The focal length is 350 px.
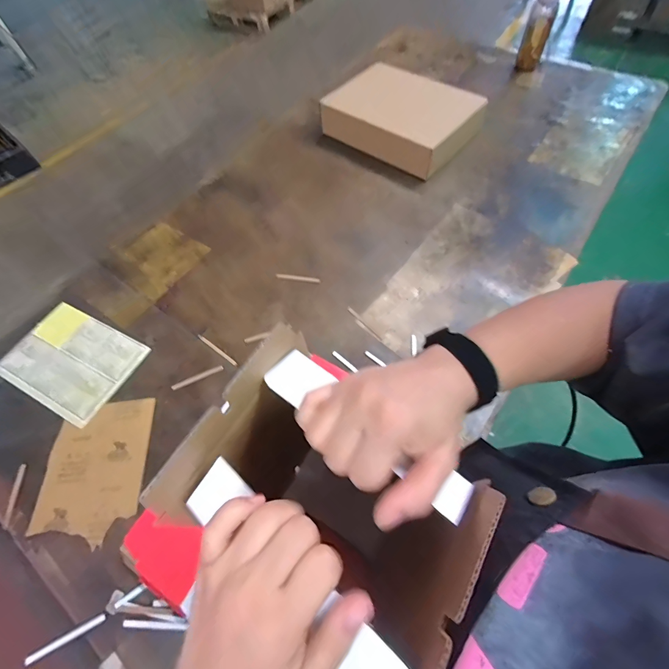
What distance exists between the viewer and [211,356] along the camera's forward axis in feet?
2.18

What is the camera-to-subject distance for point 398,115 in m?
1.05

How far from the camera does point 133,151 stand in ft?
6.85

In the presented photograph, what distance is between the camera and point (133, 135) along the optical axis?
208.5 cm

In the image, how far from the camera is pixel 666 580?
151mm

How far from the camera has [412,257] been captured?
0.75 meters

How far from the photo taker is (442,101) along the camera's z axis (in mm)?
923

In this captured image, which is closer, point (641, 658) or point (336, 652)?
point (641, 658)

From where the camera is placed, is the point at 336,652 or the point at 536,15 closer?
the point at 336,652

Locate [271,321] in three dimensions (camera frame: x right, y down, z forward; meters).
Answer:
(-0.126, -0.026, 0.691)

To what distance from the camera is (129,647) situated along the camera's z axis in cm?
45.6

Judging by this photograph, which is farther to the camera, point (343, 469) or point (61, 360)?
point (61, 360)

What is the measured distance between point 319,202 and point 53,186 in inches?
71.82

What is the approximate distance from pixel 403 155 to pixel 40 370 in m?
0.91

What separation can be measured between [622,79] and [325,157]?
902 mm

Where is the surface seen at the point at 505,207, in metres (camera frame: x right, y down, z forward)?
(0.391, -0.289, 0.791)

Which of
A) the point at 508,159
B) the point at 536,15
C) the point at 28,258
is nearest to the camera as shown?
the point at 508,159

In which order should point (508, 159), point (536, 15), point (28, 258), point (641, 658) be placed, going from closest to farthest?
point (641, 658), point (508, 159), point (536, 15), point (28, 258)

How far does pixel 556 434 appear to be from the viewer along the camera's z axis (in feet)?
1.26

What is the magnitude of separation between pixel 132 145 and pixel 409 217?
2.08 meters

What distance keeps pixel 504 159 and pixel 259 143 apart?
2.242 ft

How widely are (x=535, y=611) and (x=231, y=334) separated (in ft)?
2.02

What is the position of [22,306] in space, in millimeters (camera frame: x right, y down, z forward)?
(-1580, -144, 1751)
